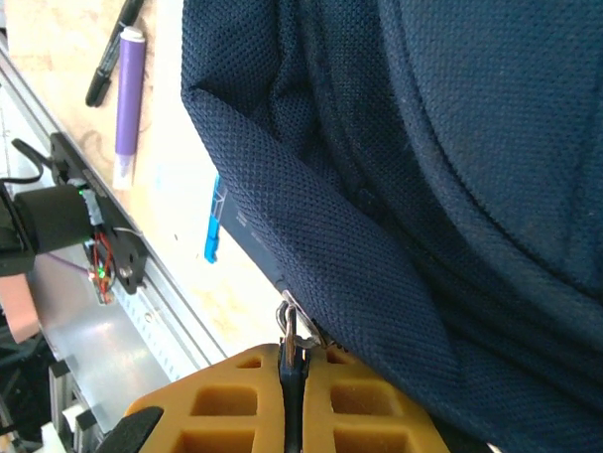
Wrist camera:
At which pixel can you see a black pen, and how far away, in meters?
(117, 39), 0.280 m
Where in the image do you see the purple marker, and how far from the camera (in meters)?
(129, 93), 0.283 m
